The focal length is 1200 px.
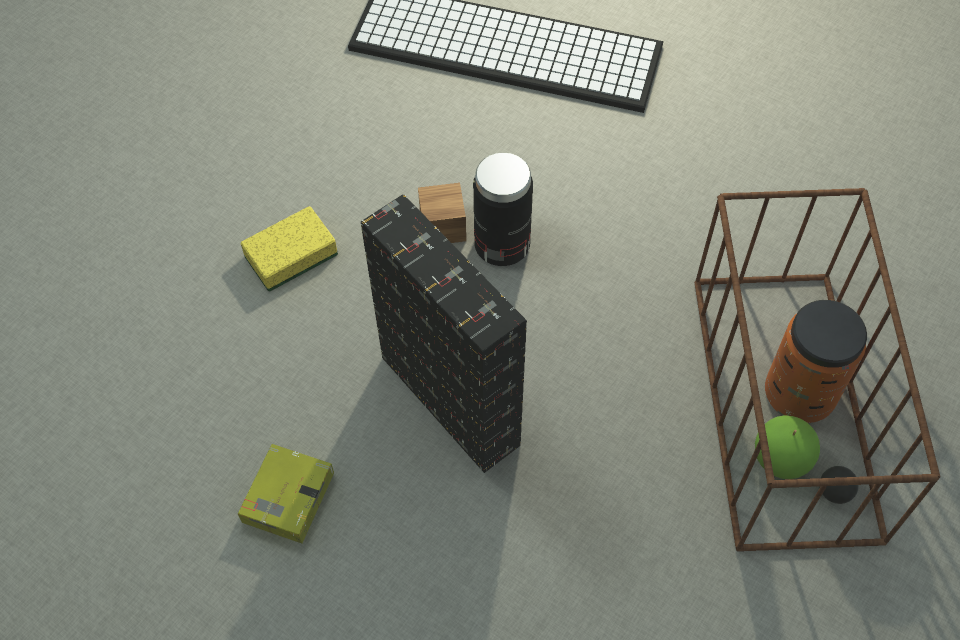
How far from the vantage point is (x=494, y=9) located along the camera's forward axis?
175.3cm

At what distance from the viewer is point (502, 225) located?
1.460 m

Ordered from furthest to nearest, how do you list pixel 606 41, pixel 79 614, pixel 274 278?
pixel 606 41, pixel 274 278, pixel 79 614

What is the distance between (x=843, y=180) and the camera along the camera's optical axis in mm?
1610

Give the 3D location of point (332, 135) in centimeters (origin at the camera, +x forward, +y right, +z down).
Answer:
(165.7, -20.3, -25.4)

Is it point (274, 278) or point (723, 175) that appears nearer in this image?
point (274, 278)

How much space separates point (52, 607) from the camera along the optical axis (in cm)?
132.0

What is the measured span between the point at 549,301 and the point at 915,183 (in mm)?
527

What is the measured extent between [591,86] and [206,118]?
1.765ft

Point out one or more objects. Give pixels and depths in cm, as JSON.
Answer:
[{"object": "ball", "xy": [839, 492], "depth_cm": 134.4}]

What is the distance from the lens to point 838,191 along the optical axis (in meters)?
1.367

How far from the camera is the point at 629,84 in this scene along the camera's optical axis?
1.678 meters

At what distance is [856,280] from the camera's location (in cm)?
152.9

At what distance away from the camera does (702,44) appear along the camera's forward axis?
1738 mm

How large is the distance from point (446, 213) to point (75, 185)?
0.512m

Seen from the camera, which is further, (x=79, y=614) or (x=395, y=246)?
(x=79, y=614)

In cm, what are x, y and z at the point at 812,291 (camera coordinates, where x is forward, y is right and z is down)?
(152.1, 42.1, -3.6)

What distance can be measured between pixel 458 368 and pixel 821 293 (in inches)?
21.17
